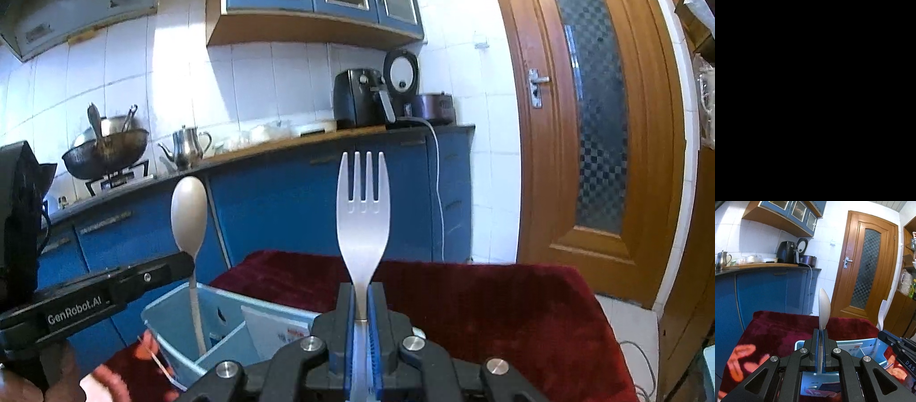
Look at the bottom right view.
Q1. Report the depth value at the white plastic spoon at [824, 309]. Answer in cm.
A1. 12 cm

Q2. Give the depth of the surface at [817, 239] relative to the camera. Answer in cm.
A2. 130 cm

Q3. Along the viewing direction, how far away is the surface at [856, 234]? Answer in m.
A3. 1.06 m

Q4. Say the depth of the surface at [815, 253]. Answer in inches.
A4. 55 in

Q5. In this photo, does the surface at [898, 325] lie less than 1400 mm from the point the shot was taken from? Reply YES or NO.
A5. YES

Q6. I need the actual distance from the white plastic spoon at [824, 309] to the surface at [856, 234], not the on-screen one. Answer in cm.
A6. 149 cm

